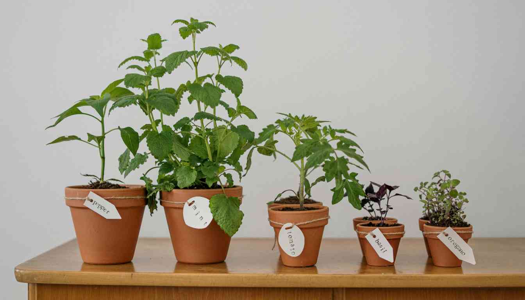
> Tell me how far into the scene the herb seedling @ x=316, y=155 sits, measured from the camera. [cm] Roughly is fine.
103 cm.
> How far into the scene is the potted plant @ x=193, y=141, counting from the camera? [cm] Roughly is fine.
116 cm.
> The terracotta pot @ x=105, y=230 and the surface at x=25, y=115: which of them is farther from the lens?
The surface at x=25, y=115.
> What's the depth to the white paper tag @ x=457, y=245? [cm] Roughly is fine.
111 cm.
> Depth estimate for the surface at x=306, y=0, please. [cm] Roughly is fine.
147 cm.
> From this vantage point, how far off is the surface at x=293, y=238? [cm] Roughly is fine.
110 cm.
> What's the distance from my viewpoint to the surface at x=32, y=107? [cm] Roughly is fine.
150 cm.
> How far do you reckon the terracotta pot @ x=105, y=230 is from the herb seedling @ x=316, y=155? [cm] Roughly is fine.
34 cm.
